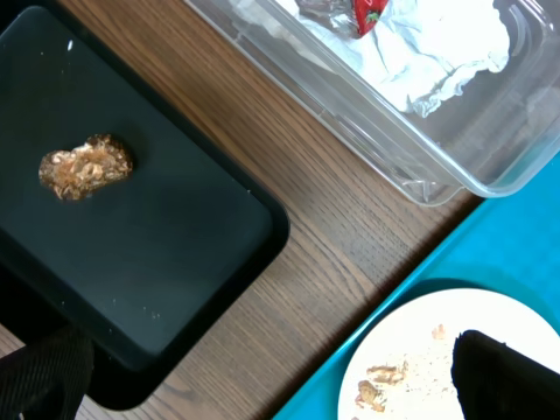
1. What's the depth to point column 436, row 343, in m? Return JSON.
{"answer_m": 0.300}
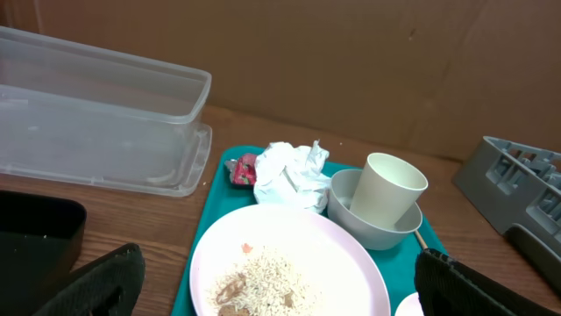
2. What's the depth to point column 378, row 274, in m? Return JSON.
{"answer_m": 0.290}
